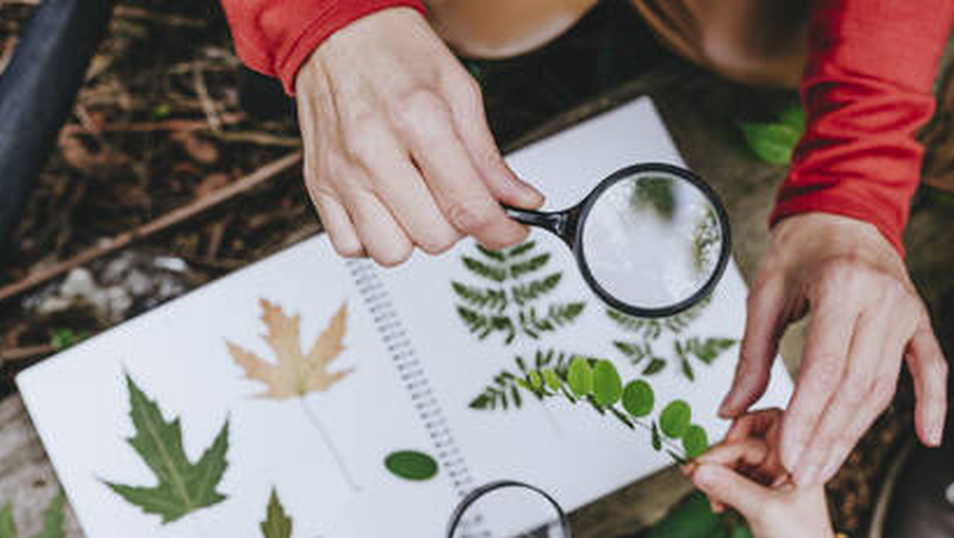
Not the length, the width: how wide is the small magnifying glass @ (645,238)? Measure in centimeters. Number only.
7.6
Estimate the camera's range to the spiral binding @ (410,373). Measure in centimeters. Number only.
75.1
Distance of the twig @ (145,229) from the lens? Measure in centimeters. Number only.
89.4
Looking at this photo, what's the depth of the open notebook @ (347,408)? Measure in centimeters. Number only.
75.0
